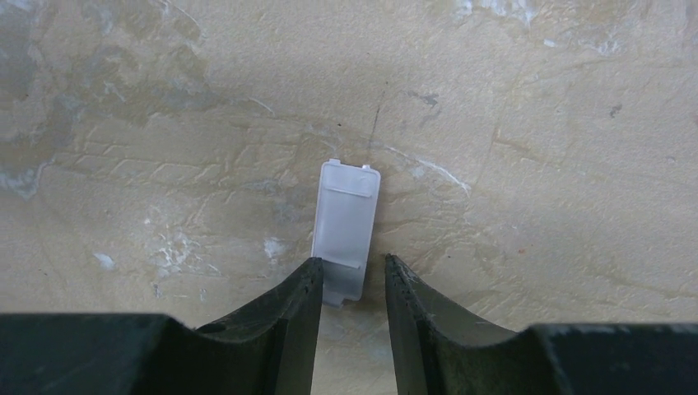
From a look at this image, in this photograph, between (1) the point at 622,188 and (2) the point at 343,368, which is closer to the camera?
(1) the point at 622,188

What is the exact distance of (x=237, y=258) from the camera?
0.508ft

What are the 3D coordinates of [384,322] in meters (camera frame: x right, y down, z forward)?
(0.013, 0.054, 0.161)

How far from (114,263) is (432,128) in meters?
0.149

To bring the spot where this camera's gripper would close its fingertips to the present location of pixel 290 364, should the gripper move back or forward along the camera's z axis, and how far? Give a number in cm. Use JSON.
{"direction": "back", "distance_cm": 7.3}

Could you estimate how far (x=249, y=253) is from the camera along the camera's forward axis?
0.154 m

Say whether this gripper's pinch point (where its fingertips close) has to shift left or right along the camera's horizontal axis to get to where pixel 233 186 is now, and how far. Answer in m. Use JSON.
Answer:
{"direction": "left", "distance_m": 0.048}

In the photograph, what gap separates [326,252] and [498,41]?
104mm

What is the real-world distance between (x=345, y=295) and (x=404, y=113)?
80mm

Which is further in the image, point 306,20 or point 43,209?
point 43,209

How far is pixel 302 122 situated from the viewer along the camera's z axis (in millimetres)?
139

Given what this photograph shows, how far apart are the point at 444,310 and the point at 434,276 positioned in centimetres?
6.8

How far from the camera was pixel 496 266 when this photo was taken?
5.99 inches

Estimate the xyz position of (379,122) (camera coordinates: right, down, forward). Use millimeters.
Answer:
(9, -31, 138)

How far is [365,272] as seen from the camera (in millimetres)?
152

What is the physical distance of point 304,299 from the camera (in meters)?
0.096

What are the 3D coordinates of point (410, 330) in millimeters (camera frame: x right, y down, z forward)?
(11, 26, 73)

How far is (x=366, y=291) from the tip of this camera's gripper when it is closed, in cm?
1.7

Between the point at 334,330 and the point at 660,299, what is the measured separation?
0.144 metres

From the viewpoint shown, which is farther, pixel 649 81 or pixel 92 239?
pixel 92 239

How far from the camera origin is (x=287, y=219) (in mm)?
149

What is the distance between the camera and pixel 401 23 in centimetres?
12.9

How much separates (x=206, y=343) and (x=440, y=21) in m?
0.129

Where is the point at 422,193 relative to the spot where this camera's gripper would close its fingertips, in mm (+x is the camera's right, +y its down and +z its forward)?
(29, -30, -3)

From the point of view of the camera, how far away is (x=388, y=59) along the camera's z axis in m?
0.132
